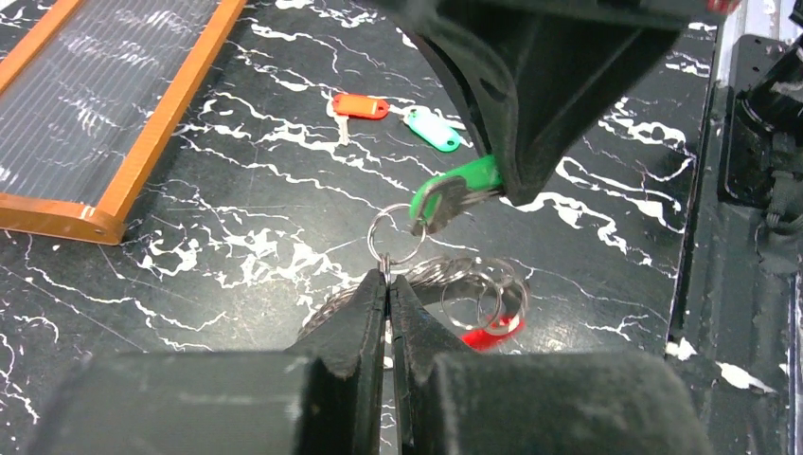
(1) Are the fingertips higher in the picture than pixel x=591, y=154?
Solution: No.
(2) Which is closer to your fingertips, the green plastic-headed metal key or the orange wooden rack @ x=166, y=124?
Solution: The green plastic-headed metal key.
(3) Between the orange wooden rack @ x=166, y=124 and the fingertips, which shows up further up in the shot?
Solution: The orange wooden rack @ x=166, y=124.
